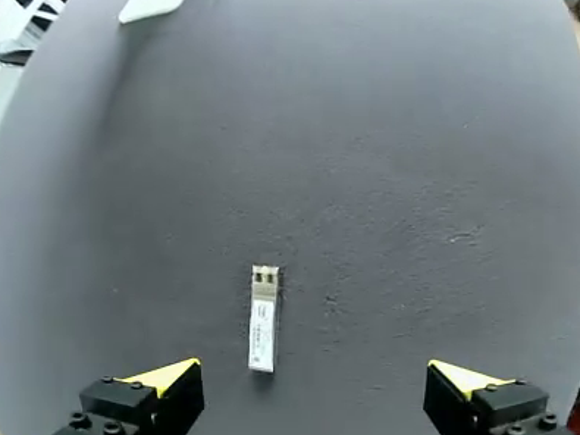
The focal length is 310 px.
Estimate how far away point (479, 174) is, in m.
0.159
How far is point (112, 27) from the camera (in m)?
0.211
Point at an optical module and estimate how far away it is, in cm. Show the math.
Location: (265, 319)
Opposite edges: (261, 372), (266, 264)
Apparent span = √((266 − 261)² + (372 − 264)²) = 108 px
Actual span ≈ 5.8 cm
Distance = focal length × actual span / apparent span = 310 × 5.8 / 108 = 16.6 cm
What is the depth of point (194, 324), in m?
0.168
